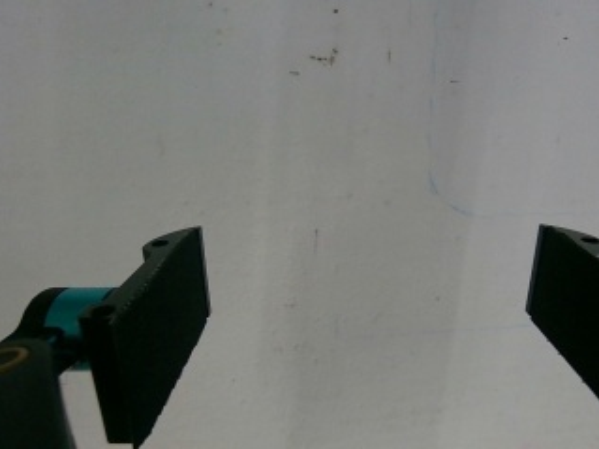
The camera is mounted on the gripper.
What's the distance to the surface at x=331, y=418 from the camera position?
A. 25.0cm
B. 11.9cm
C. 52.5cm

A.

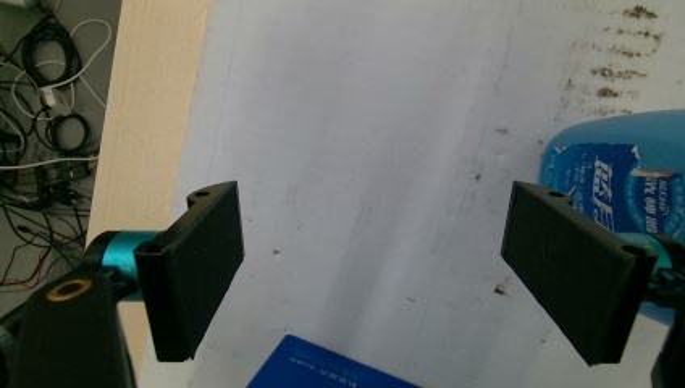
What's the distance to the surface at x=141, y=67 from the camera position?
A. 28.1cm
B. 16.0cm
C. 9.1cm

A.

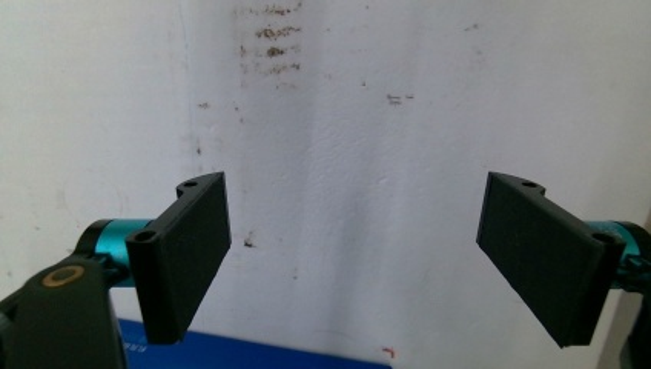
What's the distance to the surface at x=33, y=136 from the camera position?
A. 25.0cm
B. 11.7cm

A.

